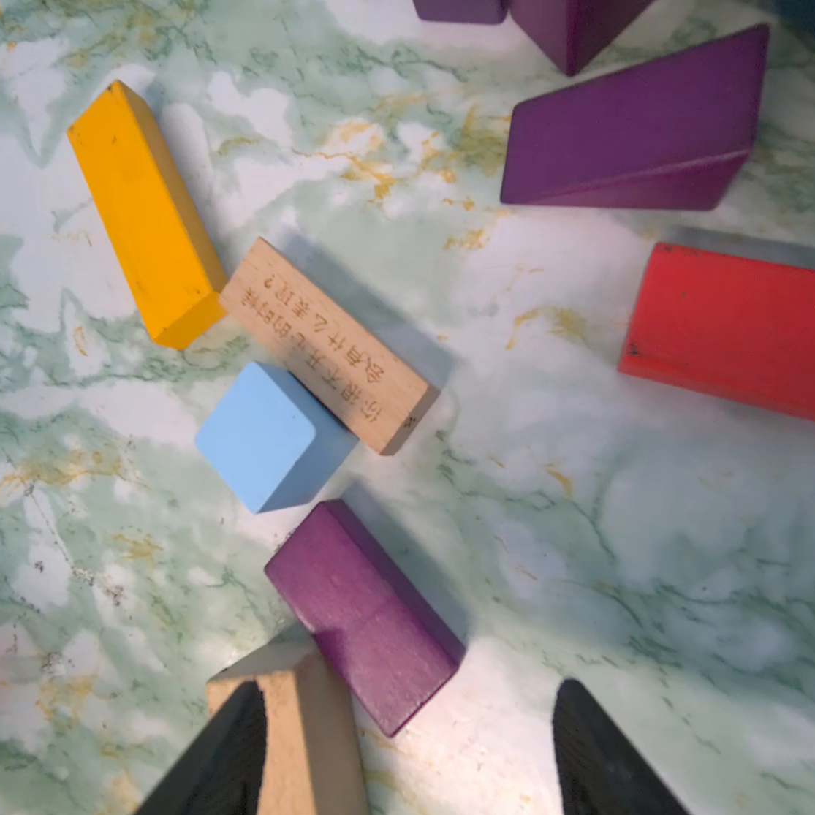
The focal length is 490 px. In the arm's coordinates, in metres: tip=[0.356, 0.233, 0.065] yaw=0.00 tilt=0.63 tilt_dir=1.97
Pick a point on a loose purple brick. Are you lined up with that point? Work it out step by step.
Loose purple brick: pixel (365, 616)
Spot straight below the gripper: (441, 640)
Error right in the picture ≈ -0.022 m
Error up in the picture ≈ 0.005 m
Picture right, in the arm's axes = (cos(yaw), sin(yaw)) = (cos(0.00), sin(0.00)) = (1.000, 0.000)
Picture up, in the arm's axes = (-sin(yaw), cos(yaw)) = (0.000, 1.000)
Move = error right * picture right + error up * picture up = -0.022 * (1.000, 0.000) + 0.005 * (0.000, 1.000) = (-0.022, 0.005) m
New position = tip + move = (0.356, 0.233) + (-0.022, 0.005) = (0.334, 0.238) m
Distance to move = sqrt((-0.022)^2 + 0.005^2) = 0.023 m
Lined up (within 0.02 m)? 0.023 >= 0.02, so no
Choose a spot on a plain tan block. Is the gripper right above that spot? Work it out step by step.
Plain tan block: pixel (312, 728)
Spot straight below the gripper: (441, 640)
Error right in the picture ≈ -0.035 m
Error up in the picture ≈ -0.023 m
Picture right, in the arm's axes = (cos(yaw), sin(yaw)) = (cos(0.00), sin(0.00)) = (1.000, 0.000)
Picture up, in the arm's axes = (-sin(yaw), cos(yaw)) = (0.000, 1.000)
Move = error right * picture right + error up * picture up = -0.035 * (1.000, 0.000) + (-0.023) * (0.000, 1.000) = (-0.035, -0.023) m
New position = tip + move = (0.356, 0.233) + (-0.035, -0.023) = (0.321, 0.210) m
Distance to move = sqrt((-0.035)^2 + (-0.023)^2) = 0.042 m
Lined up (within 0.02 m)? 0.042 >= 0.02, so no
